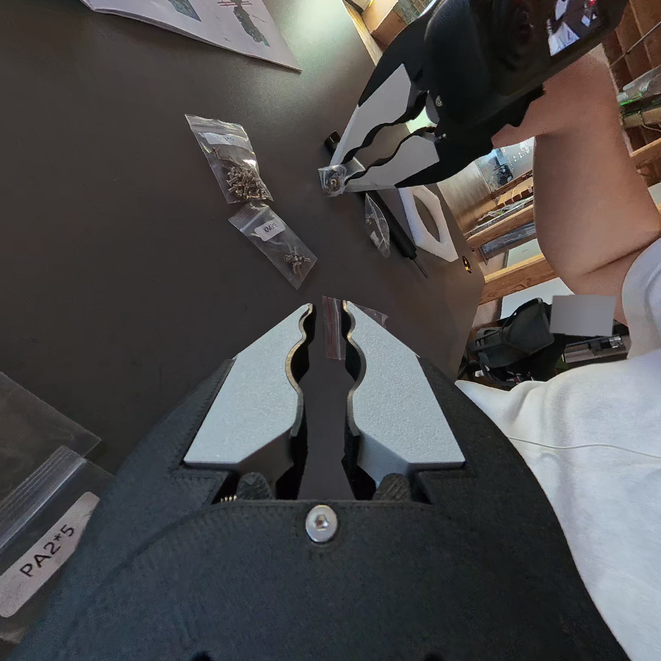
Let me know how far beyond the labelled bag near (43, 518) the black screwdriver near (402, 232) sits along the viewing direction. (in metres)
0.233 metres
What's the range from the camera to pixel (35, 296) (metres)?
0.103 metres
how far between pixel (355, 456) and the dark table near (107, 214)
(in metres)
0.150 metres
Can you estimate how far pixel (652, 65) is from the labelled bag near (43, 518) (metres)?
8.182 metres
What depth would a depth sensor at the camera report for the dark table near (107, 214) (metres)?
0.128 metres
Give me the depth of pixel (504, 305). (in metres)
4.766 metres
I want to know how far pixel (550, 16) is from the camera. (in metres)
0.100 metres
